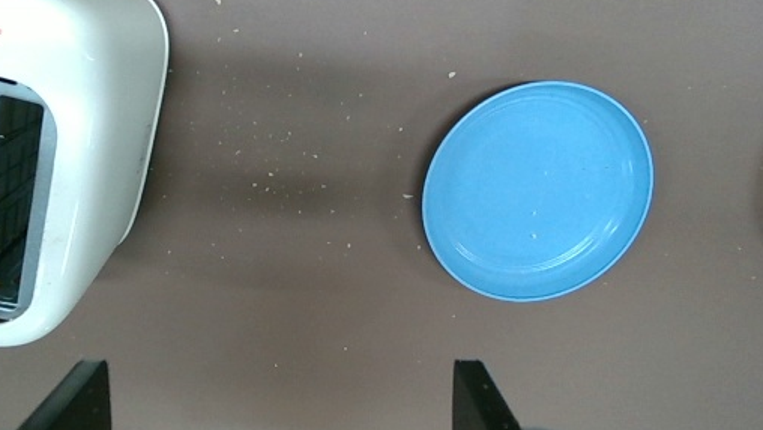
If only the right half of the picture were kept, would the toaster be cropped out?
Yes
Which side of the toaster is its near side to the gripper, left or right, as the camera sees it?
Right
